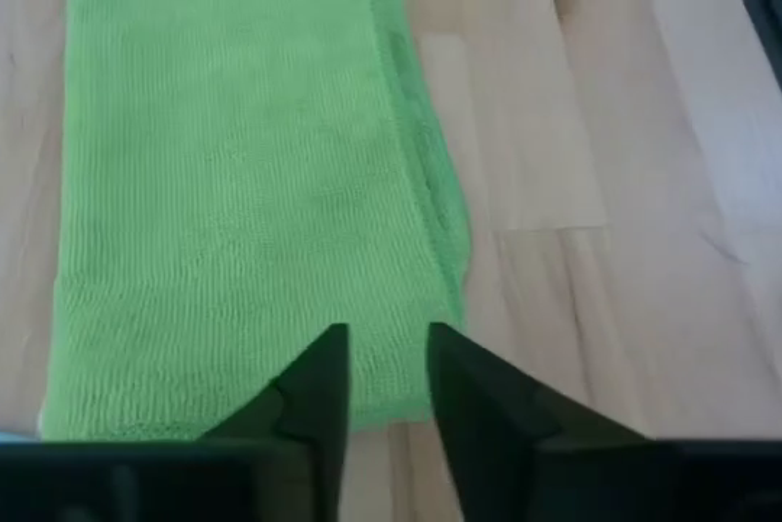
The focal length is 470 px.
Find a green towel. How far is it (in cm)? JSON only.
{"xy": [264, 224], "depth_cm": 18.4}
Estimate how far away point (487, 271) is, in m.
0.180
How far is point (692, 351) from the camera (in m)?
0.170
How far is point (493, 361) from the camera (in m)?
0.084
